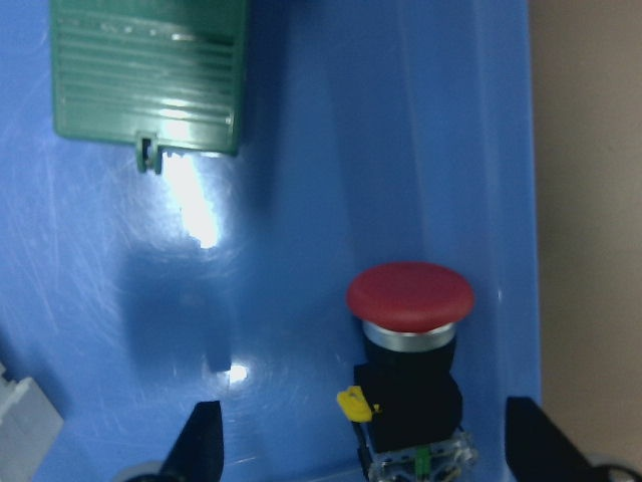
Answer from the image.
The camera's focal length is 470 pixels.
[request] Compared with the button at 410,302, is point 249,341 farther from the camera? Reply YES or NO.
[reply] YES
[request] Checking: how far is the button at 410,302 from point 359,54? (Unit: centimetres)
[reply] 7.6 centimetres
[request] how far away is point 359,54 from the camera in this shot
(Unit: centimetres)
[reply] 14.1 centimetres
